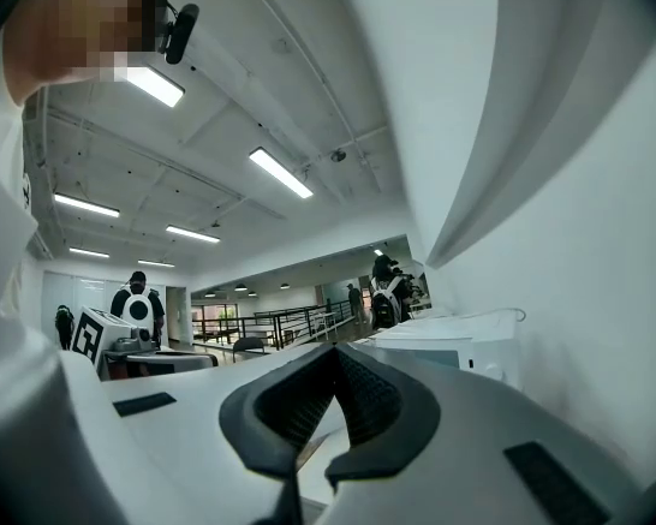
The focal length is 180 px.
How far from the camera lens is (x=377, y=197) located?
3.677m

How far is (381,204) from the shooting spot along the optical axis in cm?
363.0

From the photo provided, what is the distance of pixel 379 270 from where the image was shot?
2034 mm

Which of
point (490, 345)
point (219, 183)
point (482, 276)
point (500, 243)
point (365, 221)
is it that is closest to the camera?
point (490, 345)

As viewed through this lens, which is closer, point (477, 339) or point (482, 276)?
point (477, 339)

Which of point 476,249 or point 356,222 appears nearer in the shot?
point 476,249

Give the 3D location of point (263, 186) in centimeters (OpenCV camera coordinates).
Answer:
(-126.5, -146.5, 326.8)

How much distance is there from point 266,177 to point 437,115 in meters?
3.117

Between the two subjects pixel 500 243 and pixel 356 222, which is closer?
pixel 500 243

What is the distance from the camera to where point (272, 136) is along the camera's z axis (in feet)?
7.099

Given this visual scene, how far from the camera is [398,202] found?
348.2 cm

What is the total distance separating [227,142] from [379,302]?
294.5cm

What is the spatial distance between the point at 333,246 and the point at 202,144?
3083 mm

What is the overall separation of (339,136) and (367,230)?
6.536 feet

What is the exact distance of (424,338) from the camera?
445mm

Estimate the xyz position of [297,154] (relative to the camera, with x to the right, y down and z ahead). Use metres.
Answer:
(-0.477, -1.625, 2.455)

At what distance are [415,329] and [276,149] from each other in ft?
9.467

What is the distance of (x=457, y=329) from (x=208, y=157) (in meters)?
3.470

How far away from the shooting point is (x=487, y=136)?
303mm

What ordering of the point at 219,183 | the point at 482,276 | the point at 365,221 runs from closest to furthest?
1. the point at 482,276
2. the point at 219,183
3. the point at 365,221

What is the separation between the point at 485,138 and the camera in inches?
12.30

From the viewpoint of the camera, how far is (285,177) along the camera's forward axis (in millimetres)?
2428

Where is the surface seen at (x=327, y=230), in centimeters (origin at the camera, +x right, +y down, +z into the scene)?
(-1.8, -74.6, 410.2)
